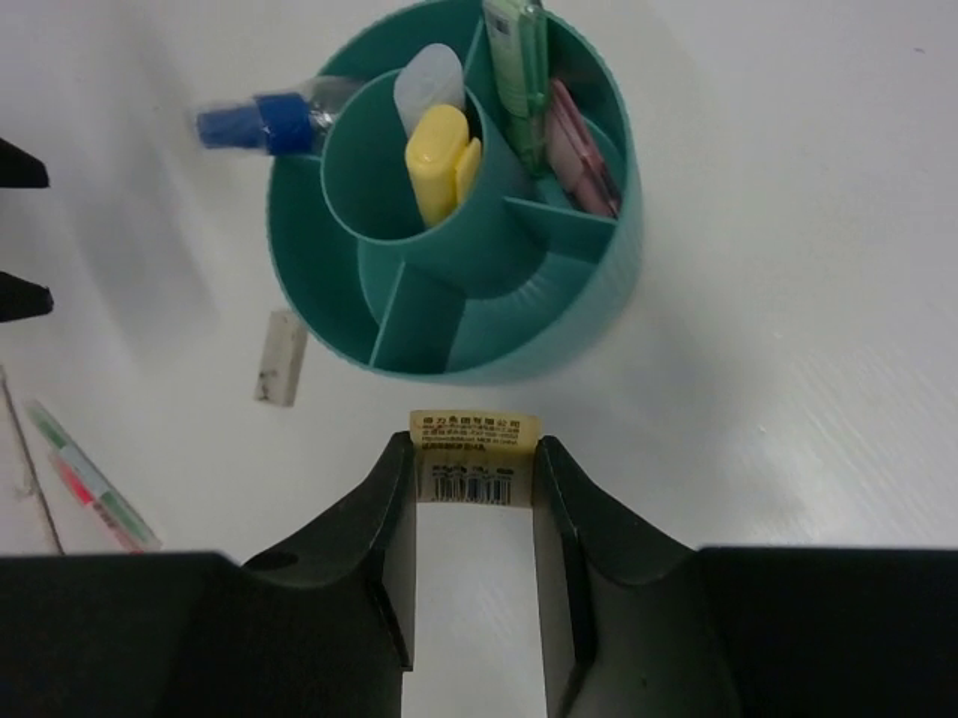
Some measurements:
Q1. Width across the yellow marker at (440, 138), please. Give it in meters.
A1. 0.015 metres

